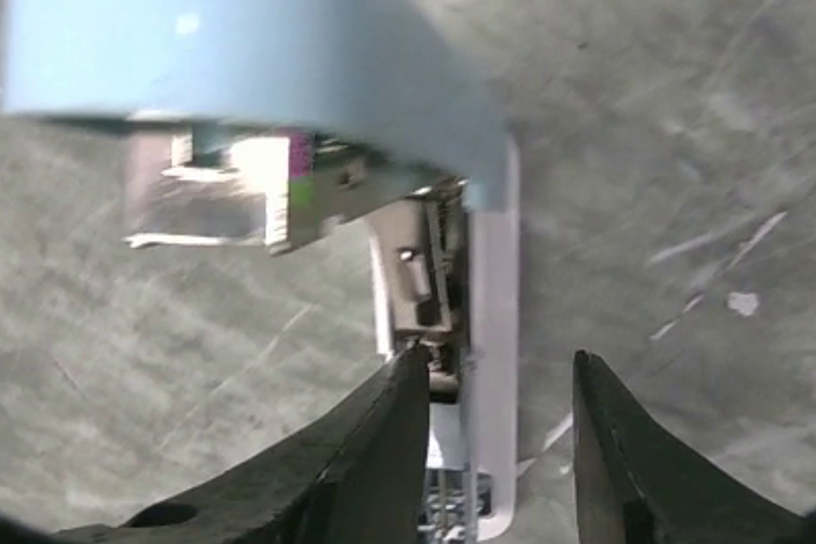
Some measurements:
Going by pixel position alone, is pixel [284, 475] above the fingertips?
No.
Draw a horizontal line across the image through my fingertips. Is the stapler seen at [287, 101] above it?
Yes.
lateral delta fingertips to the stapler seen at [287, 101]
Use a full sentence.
Taken left-right from the claw, the stapler seen at [287, 101] is located 1.1 centimetres left.
